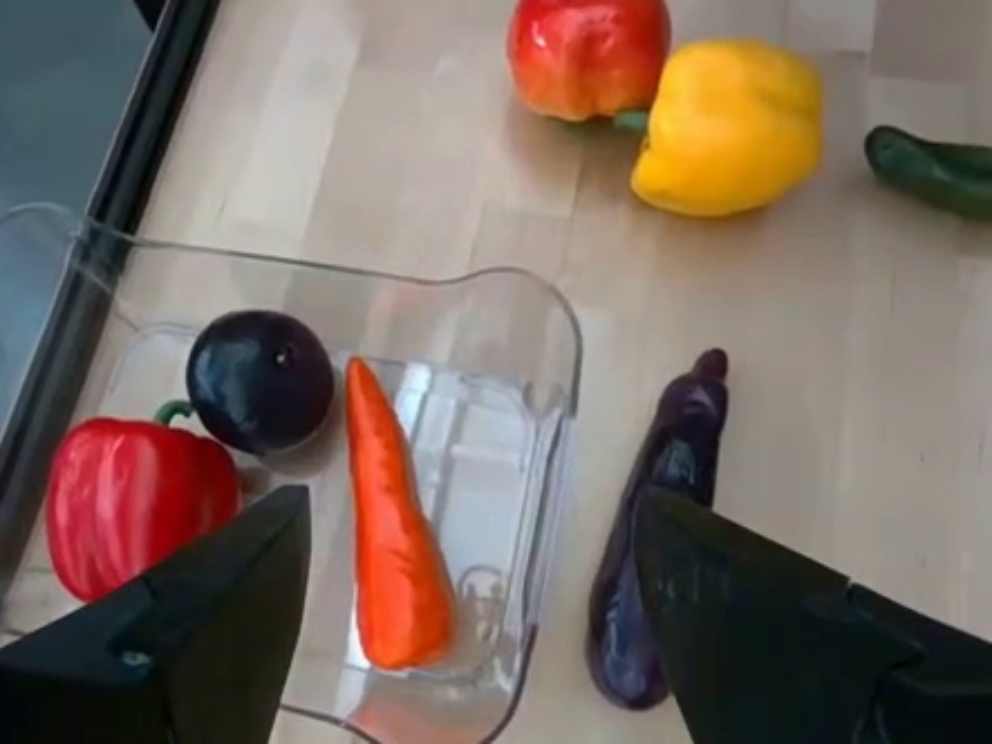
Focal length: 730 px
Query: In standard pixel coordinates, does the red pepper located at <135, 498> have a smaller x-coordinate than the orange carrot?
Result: yes
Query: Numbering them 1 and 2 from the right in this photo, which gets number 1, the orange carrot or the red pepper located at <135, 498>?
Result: the orange carrot
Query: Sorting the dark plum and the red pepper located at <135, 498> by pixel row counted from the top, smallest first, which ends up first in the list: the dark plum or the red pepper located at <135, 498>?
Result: the dark plum
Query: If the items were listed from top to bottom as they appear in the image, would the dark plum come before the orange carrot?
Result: yes
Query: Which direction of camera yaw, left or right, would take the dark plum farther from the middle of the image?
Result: right
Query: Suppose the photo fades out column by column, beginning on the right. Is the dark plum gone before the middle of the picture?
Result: no
